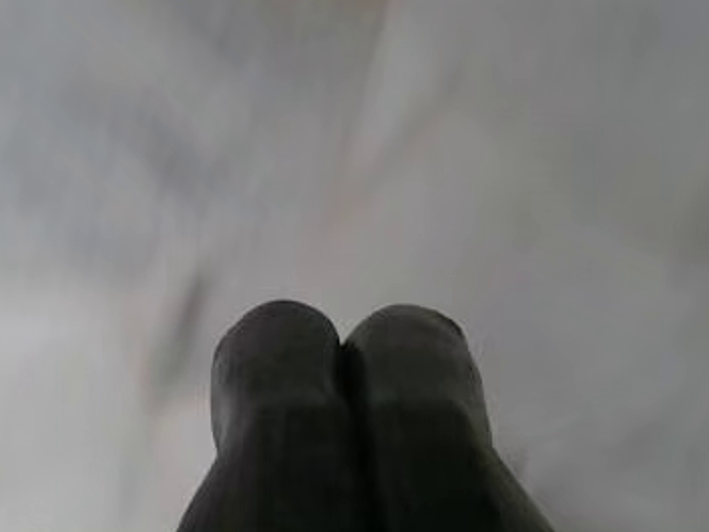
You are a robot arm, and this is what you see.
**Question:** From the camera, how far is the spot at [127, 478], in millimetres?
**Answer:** 599

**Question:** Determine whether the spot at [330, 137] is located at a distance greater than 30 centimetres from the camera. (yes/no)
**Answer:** yes

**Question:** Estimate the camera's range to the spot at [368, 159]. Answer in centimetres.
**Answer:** 65.3

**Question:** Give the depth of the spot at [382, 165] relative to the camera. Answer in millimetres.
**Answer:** 653

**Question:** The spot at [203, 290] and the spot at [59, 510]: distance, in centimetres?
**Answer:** 20.0

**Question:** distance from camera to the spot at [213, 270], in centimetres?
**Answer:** 62.7

